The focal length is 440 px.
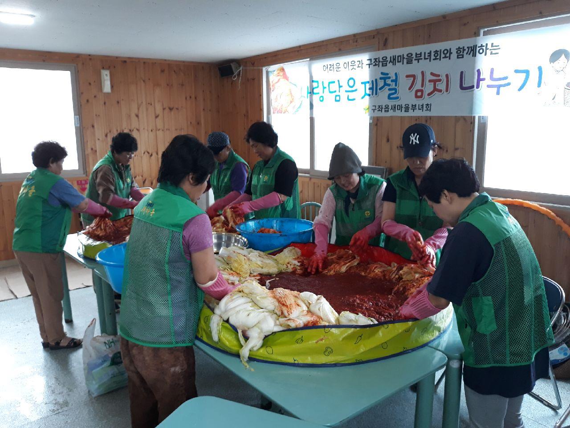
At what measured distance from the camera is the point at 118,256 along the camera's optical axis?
2305 millimetres

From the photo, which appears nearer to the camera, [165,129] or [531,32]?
[531,32]

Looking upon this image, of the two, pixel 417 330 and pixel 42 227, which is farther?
pixel 42 227

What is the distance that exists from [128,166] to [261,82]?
275 cm

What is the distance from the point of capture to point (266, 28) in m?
4.14

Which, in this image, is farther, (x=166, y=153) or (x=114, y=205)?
(x=114, y=205)

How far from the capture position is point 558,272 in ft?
10.5

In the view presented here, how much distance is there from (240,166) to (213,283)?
2.04 meters

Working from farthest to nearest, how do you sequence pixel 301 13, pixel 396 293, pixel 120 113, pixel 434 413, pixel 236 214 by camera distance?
1. pixel 120 113
2. pixel 301 13
3. pixel 236 214
4. pixel 434 413
5. pixel 396 293

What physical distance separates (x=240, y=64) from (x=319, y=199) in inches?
91.1

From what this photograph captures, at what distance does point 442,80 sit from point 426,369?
2.84 meters

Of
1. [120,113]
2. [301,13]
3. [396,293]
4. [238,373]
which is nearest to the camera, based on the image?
[238,373]

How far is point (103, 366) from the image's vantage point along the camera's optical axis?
8.50 ft

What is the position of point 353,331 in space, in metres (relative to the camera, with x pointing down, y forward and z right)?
(0.38, 1.42, 0.22)

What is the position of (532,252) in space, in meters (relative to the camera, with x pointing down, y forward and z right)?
(0.12, 1.39, 0.79)

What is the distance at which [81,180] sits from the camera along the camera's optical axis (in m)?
5.60

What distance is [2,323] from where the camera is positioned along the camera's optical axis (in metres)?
3.70

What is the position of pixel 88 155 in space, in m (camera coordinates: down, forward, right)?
(-0.75, 5.61, -2.52)

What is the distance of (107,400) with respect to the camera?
2.58 m

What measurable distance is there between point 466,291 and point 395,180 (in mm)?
1092

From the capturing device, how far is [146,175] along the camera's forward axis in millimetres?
6137

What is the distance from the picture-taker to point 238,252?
7.08ft

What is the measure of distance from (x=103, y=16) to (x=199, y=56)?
87.9 inches
